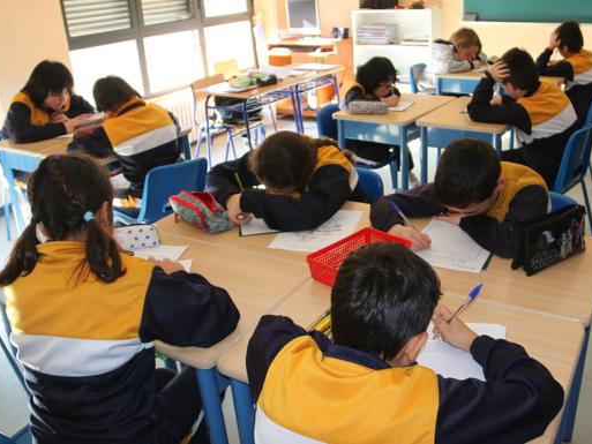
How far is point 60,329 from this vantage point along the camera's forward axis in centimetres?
135

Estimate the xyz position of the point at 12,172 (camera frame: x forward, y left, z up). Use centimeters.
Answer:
(375, 175, 31)

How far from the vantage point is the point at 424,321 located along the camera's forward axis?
3.38 ft

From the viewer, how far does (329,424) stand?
3.05 ft

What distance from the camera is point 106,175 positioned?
5.22 feet

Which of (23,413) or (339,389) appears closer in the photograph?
(339,389)

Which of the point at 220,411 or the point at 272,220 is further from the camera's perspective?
the point at 272,220

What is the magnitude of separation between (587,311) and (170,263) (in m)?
1.16

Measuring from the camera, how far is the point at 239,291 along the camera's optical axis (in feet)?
5.93

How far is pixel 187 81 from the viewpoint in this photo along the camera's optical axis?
6254 millimetres

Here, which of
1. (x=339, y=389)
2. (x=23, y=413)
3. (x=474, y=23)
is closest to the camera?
(x=339, y=389)

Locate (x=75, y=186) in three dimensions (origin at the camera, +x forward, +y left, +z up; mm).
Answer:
(1467, 533, 87)

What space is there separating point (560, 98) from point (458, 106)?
77 centimetres

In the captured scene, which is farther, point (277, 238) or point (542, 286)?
point (277, 238)

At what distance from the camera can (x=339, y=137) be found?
4.01 m

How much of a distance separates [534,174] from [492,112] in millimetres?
1549

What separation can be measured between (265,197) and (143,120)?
4.69ft

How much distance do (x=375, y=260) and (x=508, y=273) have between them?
2.84ft

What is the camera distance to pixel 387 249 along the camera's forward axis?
1.07 meters

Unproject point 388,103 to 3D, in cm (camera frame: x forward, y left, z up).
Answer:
(406, -63, 81)

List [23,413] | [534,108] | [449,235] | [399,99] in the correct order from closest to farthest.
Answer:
[449,235] < [23,413] < [534,108] < [399,99]

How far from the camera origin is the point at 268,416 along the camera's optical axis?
1.01 m

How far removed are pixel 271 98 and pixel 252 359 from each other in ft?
14.4
